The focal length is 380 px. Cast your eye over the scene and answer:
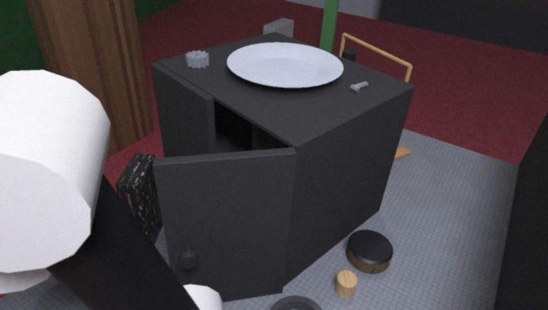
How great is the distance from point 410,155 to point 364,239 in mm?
394

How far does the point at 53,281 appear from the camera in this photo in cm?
65.2

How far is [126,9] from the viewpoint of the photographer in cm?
197.9

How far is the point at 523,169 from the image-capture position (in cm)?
92.5

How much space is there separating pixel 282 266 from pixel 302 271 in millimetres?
97

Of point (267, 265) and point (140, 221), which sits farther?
point (140, 221)

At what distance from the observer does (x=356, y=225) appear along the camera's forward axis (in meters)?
0.779

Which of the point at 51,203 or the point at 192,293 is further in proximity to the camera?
the point at 192,293

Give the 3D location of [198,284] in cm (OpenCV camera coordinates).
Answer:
(-11.9, 20.4, 59.1)

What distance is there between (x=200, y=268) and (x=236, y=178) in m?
0.180

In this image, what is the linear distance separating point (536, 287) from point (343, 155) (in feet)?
0.997

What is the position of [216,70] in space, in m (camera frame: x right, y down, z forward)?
(-0.104, -0.153, 0.678)

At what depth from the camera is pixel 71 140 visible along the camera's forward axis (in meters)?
0.237

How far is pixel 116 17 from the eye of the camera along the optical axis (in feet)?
6.379

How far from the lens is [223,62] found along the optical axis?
706mm

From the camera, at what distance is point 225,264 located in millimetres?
577

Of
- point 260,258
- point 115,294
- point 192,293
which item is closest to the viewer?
point 115,294
